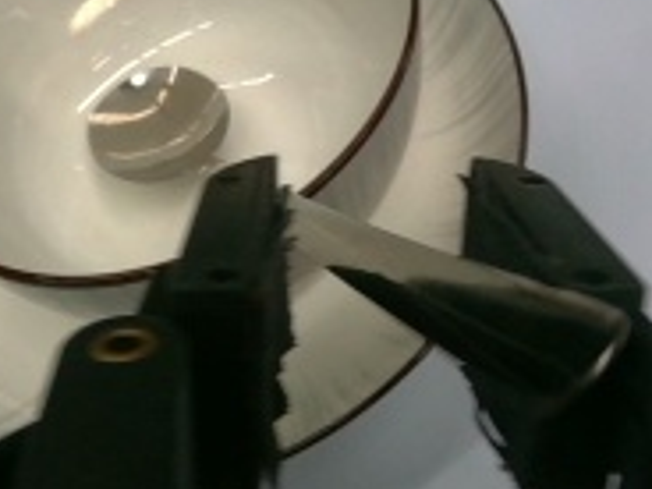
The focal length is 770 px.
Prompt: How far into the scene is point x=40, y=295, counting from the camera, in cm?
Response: It's 13.6 cm away.

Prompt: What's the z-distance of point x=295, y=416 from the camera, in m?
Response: The camera is 0.160 m from point x=295, y=416.

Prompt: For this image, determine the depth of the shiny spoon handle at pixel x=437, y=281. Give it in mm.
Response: 84 mm, roughly.

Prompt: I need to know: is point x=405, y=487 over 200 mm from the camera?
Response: No

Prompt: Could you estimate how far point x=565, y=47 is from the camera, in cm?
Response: It's about 21.7 cm away.

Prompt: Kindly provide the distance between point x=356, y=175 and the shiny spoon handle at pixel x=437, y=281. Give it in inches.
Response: About 2.2 in apart.

